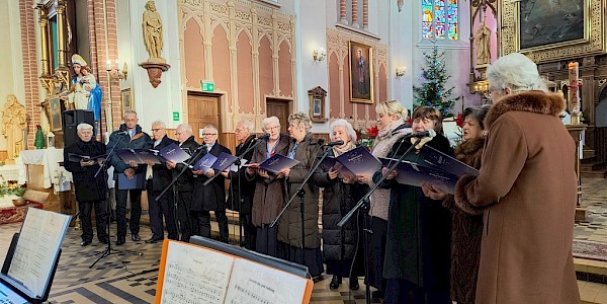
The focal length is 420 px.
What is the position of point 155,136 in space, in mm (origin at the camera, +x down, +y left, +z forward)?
(-182, 1721, 4887)

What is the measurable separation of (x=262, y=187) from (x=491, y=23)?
13.0m

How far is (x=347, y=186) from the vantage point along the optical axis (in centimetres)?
312

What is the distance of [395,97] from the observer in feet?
42.1

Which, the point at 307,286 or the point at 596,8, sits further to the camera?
the point at 596,8

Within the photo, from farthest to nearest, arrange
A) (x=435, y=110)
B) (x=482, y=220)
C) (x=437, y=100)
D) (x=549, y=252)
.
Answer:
(x=437, y=100) → (x=435, y=110) → (x=482, y=220) → (x=549, y=252)

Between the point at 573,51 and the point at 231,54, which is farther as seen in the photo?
the point at 573,51

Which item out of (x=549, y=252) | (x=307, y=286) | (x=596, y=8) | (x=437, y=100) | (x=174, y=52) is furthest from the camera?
(x=437, y=100)

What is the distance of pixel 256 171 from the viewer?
11.4ft

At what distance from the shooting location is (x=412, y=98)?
1351cm

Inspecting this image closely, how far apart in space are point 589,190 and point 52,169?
331 inches

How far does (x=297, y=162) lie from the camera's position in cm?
295

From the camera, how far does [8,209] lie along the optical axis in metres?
6.73

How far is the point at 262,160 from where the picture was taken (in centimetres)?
344

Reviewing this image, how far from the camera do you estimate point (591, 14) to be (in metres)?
9.55

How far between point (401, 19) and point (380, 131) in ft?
36.9

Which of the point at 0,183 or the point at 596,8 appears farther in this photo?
the point at 596,8

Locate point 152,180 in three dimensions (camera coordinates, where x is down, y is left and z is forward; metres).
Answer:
(0.34, 1.77, 4.93)

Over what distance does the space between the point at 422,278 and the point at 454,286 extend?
11.7 inches

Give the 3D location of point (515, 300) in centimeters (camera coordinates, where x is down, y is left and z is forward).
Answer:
(54, -77, 152)

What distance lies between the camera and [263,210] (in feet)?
11.0

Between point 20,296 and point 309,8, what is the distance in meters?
8.83

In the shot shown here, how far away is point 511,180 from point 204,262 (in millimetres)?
1090
